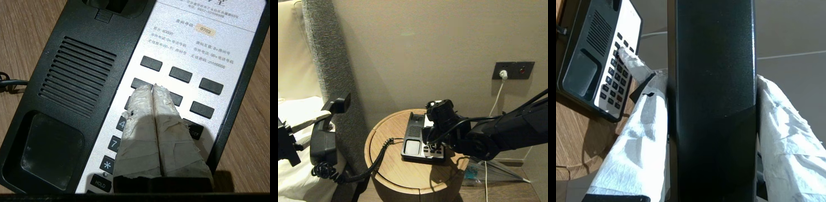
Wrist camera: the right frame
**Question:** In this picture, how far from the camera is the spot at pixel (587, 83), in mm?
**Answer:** About 377 mm.

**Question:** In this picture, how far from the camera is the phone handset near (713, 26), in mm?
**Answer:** About 95 mm.

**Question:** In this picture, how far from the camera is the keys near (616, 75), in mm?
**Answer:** About 432 mm.

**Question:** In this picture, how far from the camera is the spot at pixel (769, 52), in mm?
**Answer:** About 1065 mm.

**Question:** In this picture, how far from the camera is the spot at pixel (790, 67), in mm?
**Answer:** About 1049 mm.

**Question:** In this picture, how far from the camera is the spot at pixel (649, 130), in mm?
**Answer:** About 79 mm.

